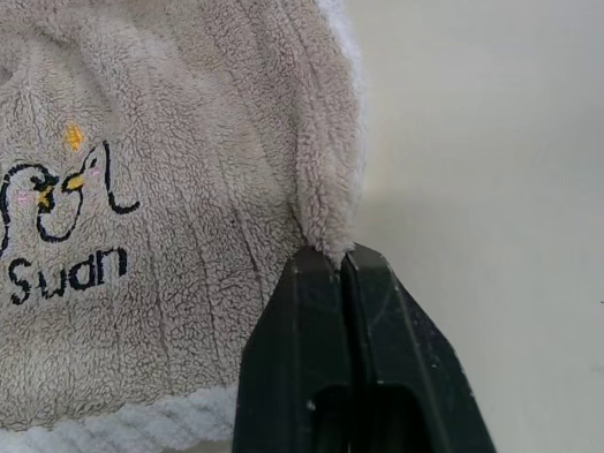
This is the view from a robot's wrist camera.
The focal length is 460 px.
Quick one: depth of the spot at pixel 240,217 (cm)? Return JSON.
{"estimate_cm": 10.2}
am i right that the spot at pixel 483,185 is further from camera than the spot at pixel 146,60
Return JSON.
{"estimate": false}
Tell me the distance from the camera to the spot at pixel 261,159. (in cm) Return JSON.
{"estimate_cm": 10.7}
which is deeper the spot at pixel 384,319 or the spot at pixel 148,226
Return JSON.
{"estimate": "spot at pixel 148,226"}
Taking 4 cm as the threshold, is the spot at pixel 205,261 beyond it from the camera? Return JSON.
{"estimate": true}
What's the straight distance from the spot at pixel 205,261 over to the spot at pixel 483,185 (cm)? Return JSON.
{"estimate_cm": 6.5}
